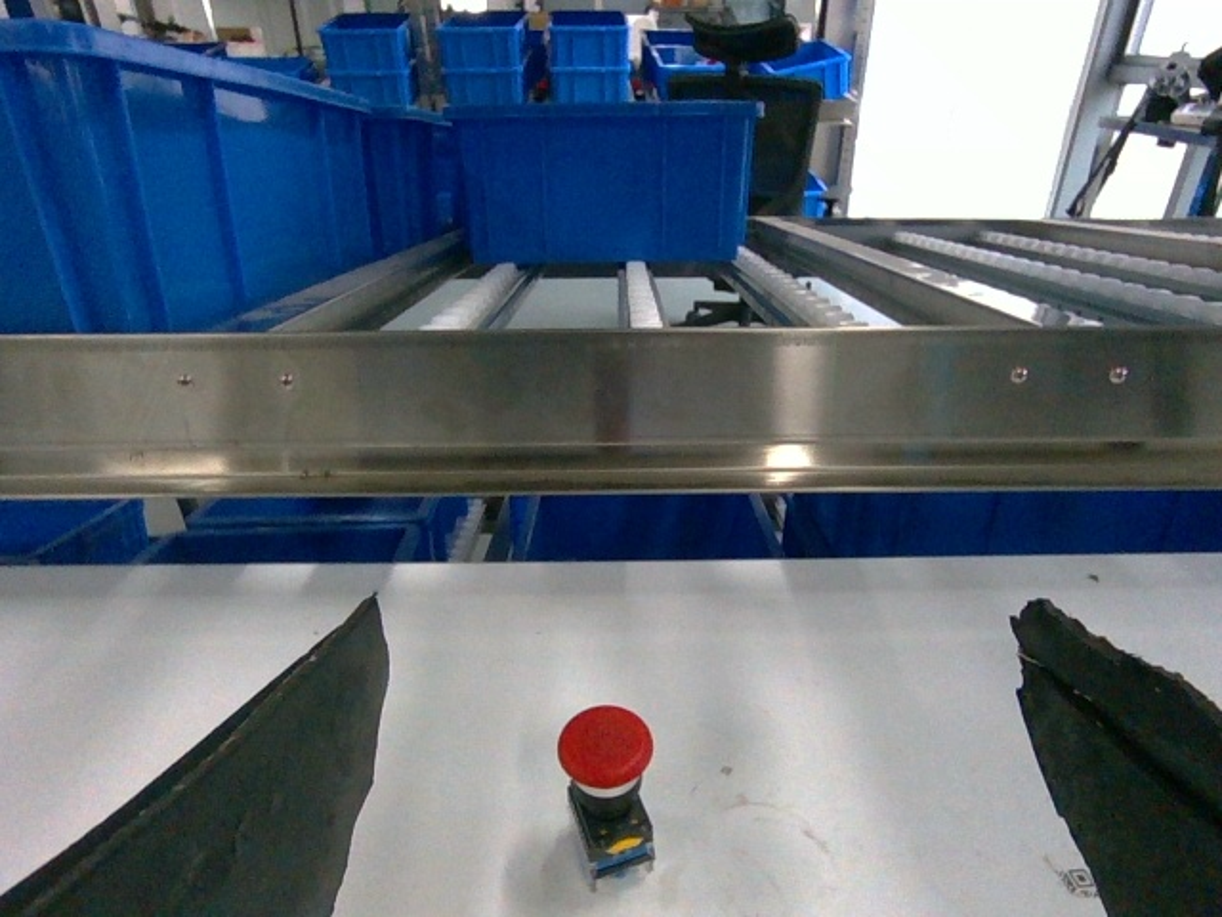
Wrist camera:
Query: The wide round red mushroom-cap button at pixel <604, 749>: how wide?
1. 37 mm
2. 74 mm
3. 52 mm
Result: 1
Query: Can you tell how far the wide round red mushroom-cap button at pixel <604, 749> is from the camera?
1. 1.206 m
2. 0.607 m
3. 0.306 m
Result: 3
